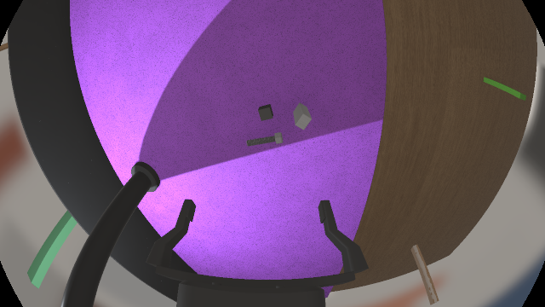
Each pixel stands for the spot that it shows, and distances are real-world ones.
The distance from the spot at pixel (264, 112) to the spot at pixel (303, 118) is 2.8 inches.
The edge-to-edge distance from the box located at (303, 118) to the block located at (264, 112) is 1.4 inches.
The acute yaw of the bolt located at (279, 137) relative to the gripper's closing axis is 11 deg.
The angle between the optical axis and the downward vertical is 32 deg.
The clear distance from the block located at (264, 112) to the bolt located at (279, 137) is 1.2 inches.
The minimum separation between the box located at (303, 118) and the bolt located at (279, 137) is 1.6 inches.
